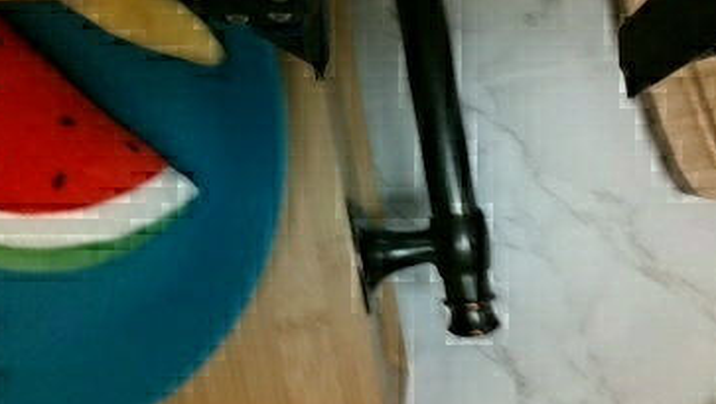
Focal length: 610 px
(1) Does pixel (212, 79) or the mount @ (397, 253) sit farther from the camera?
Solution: the mount @ (397, 253)
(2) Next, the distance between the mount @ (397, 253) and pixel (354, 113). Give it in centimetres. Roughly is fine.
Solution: 10 centimeters
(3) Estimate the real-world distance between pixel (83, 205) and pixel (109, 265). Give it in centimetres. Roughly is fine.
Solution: 5 centimeters
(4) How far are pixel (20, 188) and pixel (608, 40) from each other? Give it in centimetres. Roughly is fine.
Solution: 30 centimeters
